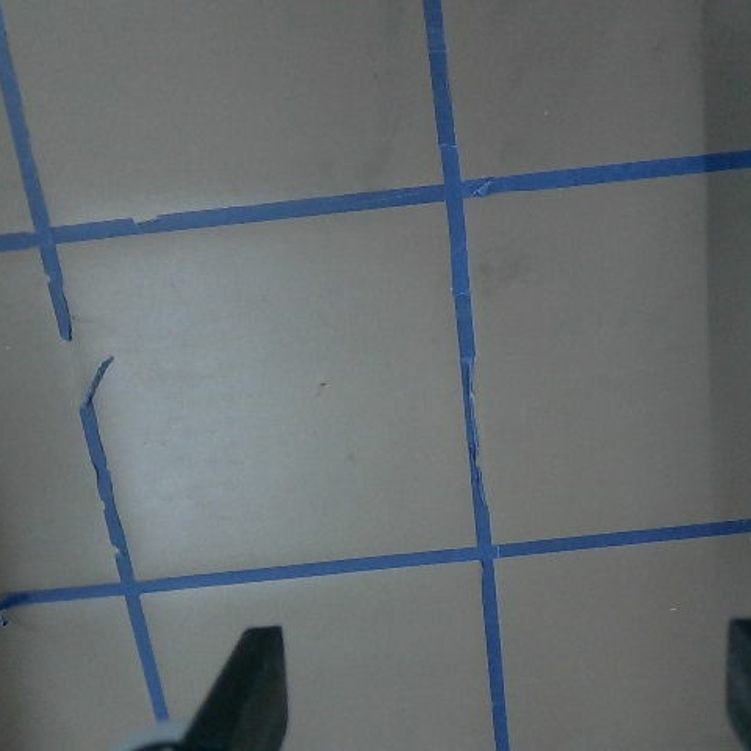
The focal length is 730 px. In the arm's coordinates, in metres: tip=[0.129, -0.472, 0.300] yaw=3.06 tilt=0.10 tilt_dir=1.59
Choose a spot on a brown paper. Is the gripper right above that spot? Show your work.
Brown paper: at (460, 393)
Spot straight below the gripper: (462, 365)
Error right in the image ≈ -0.001 m
Error up in the image ≈ -0.019 m
Image right, in the arm's axes = (cos(yaw), sin(yaw)) = (cos(3.06), sin(3.06)) = (-0.997, 0.082)
Image up, in the arm's axes = (-sin(yaw), cos(yaw)) = (-0.082, -0.997)
Move = error right * image right + error up * image up = -0.001 * (-0.997, 0.082) + (-0.019) * (-0.082, -0.997) = (0.003, 0.019) m
New position = tip + move = (0.129, -0.472) + (0.003, 0.019) = (0.132, -0.453) m
Distance to move = sqrt(0.003^2 + 0.019^2) = 0.019 m
Lined up (within 0.02 m)? 0.019 < 0.02, so yes
